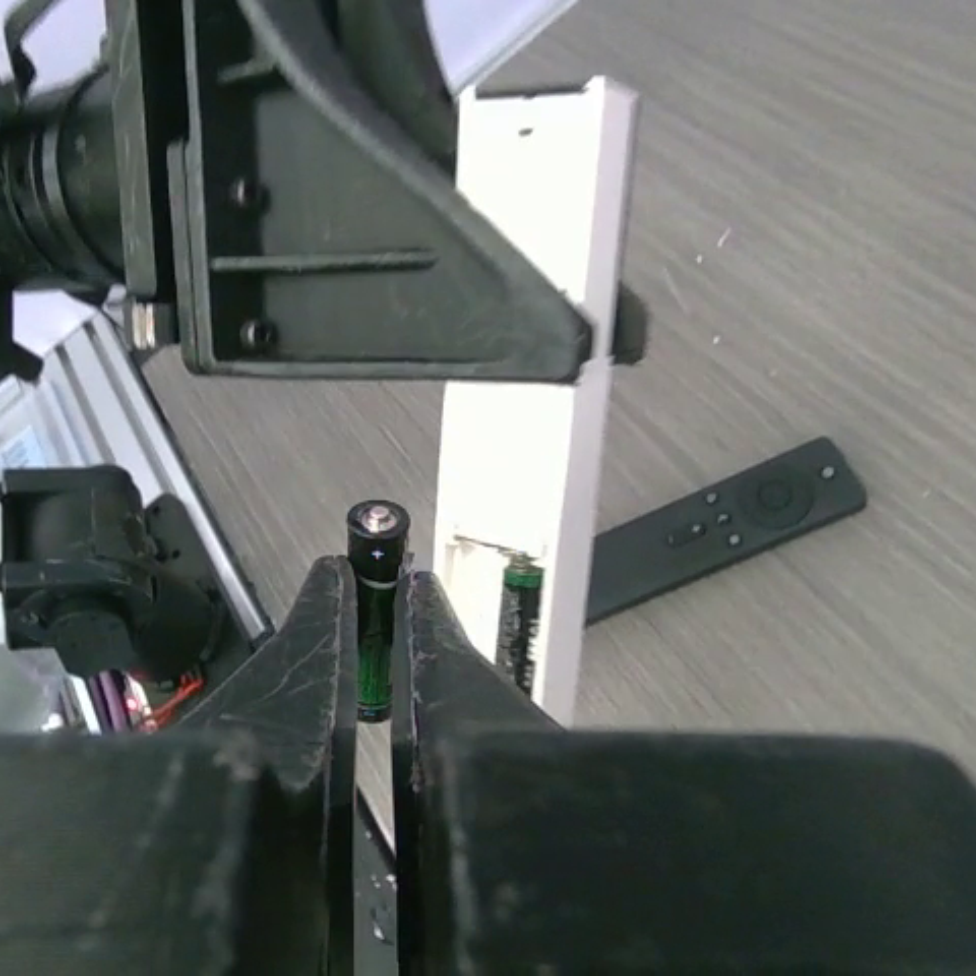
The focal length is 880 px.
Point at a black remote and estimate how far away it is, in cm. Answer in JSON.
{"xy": [733, 525], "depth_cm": 40.2}
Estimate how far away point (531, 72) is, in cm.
61.1
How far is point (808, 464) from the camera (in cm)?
40.0
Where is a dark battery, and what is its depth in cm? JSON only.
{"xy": [375, 545], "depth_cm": 13.2}
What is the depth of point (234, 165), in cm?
18.5
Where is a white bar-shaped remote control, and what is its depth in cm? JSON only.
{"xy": [515, 458], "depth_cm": 17.8}
